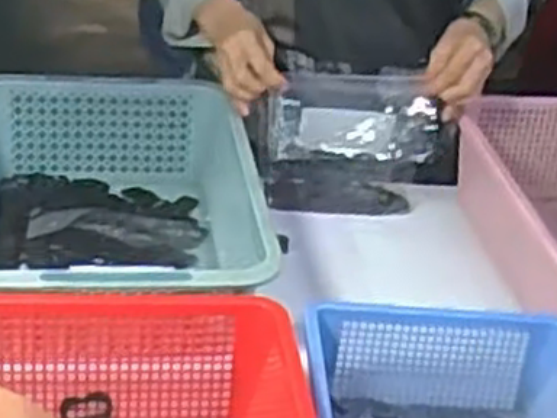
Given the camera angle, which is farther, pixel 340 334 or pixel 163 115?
pixel 163 115

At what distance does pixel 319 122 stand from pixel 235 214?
0.604ft

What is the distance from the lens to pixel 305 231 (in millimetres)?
1205

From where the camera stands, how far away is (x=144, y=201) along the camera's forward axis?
1.243m

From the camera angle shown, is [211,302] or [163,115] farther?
[163,115]

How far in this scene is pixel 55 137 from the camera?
1.224m

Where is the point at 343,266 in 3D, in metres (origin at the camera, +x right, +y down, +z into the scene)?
(0.072, 0.064, 1.167)

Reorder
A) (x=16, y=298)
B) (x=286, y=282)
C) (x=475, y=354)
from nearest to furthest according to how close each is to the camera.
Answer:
(x=16, y=298), (x=475, y=354), (x=286, y=282)

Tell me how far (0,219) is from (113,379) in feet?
1.135

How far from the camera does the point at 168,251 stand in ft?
3.784

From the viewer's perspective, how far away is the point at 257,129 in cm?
118.1

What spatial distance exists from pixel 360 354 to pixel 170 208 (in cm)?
38.0

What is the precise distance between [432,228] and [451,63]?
0.202 meters

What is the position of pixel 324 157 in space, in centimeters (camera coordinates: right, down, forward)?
(5.3, -6.0, 122.3)

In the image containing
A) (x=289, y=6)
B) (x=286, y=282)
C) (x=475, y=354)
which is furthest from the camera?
(x=289, y=6)

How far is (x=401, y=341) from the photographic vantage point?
37.13 inches

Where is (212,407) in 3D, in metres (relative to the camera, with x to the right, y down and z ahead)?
(-0.057, 0.170, 0.884)

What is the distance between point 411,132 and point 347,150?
76mm

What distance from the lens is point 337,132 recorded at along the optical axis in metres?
1.206

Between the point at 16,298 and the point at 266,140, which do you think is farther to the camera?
the point at 266,140

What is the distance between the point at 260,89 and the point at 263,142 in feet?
0.205

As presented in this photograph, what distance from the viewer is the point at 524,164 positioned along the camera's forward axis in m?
1.274

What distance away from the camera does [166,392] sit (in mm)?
883
